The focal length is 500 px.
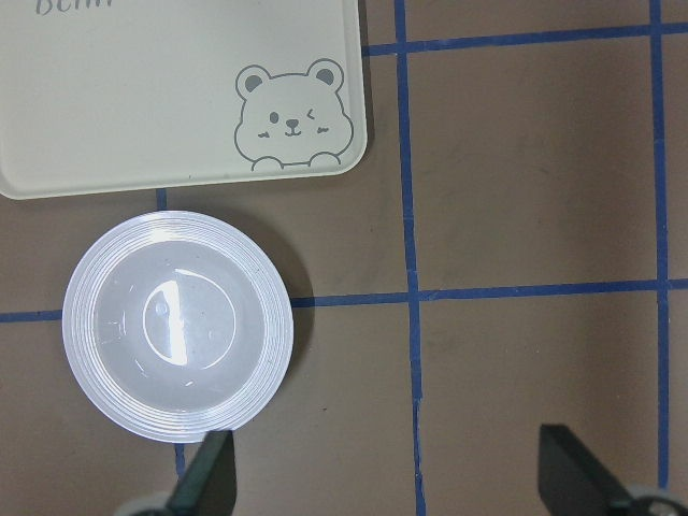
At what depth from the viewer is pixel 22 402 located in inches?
20.65

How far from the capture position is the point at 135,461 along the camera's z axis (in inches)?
20.53

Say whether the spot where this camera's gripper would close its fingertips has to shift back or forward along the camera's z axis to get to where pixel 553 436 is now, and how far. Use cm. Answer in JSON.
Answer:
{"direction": "back", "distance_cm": 2.3}

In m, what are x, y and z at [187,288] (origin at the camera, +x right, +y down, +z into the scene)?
(-0.158, 0.031, 0.500)

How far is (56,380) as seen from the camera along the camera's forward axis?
1.709 ft

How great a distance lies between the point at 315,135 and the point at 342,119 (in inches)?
1.19

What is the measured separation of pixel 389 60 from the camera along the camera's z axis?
18.90 inches

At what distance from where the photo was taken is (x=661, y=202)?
475 millimetres

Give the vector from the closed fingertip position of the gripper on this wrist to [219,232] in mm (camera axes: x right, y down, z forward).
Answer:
(-130, -81, 307)

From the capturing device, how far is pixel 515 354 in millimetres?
492

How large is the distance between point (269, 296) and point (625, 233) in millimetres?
345

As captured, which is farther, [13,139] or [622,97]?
[13,139]

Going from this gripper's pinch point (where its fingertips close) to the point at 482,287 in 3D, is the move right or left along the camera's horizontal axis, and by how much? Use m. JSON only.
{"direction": "right", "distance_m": 0.121}

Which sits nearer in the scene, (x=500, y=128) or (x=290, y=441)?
(x=500, y=128)

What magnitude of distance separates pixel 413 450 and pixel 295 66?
1.306ft

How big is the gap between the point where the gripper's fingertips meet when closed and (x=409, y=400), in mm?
355

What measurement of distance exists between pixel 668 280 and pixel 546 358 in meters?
0.137

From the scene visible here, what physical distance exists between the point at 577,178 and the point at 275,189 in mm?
292

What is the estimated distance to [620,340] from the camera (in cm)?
48.5

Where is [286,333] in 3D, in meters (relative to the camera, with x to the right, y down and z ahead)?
(-0.056, 0.071, 0.471)

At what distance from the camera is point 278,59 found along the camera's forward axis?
1.587ft

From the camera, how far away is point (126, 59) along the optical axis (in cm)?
49.1

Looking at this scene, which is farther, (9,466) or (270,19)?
(9,466)

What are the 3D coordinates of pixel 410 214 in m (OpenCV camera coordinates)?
(0.062, -0.043, 0.489)

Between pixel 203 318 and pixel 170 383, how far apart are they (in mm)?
72
